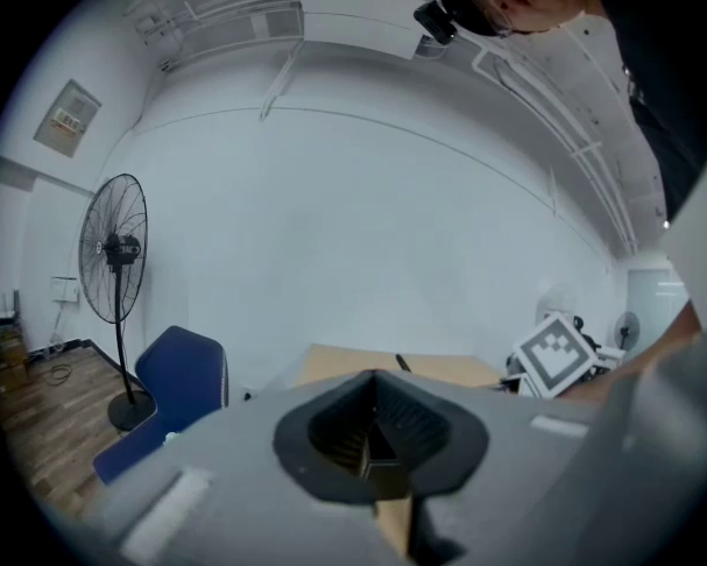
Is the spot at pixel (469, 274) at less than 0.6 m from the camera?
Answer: nope
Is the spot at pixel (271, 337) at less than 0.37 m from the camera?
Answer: nope
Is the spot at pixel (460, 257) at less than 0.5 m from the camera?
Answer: nope
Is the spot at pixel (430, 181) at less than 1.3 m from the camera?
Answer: yep
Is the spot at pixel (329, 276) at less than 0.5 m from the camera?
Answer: nope
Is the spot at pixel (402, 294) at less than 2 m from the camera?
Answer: yep
